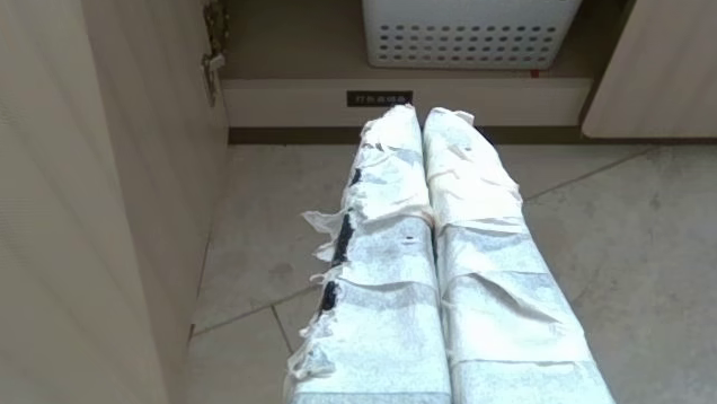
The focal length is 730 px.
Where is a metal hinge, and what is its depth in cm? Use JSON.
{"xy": [215, 16], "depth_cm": 74.9}
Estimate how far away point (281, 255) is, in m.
0.811
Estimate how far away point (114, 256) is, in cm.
47.7
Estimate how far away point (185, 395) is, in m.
0.727
